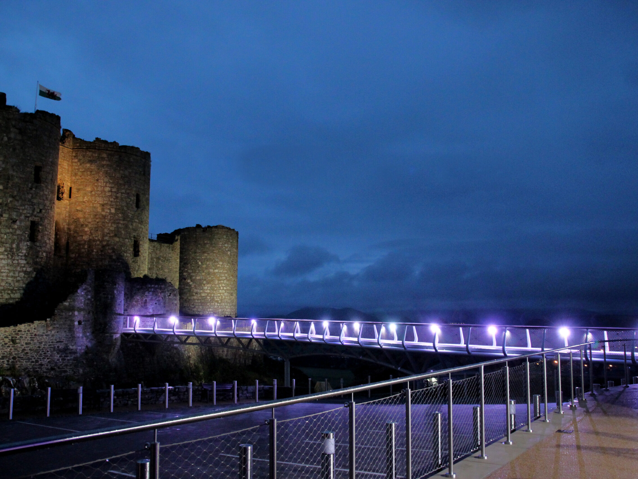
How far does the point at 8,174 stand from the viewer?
22.8 meters

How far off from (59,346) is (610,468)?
22.8m

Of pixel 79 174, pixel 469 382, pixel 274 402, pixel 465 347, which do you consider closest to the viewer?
pixel 274 402

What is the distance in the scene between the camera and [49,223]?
2461 cm

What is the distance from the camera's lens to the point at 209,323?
24267mm

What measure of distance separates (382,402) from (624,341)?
6.06 m

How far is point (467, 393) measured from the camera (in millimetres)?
7291

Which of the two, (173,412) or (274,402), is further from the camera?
(173,412)

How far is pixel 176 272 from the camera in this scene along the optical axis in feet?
114

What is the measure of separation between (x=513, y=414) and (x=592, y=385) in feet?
15.4

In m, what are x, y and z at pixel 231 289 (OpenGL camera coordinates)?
(-6.22, -3.60, -36.36)

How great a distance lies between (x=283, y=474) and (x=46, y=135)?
891 inches

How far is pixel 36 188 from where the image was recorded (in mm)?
23703

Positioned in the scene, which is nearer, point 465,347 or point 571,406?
point 571,406

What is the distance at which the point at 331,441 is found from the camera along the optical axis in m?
4.04

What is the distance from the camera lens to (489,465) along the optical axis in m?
5.04

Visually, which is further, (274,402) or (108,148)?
(108,148)

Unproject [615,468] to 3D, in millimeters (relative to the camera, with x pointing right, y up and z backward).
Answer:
(2846, -2189, -4814)

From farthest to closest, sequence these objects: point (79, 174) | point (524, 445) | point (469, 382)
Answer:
point (79, 174), point (469, 382), point (524, 445)

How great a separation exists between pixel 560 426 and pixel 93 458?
787 cm

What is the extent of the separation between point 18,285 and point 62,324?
105 inches

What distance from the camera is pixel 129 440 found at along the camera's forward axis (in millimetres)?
11309

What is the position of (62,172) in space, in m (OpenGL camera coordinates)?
(-13.53, 3.53, -27.02)
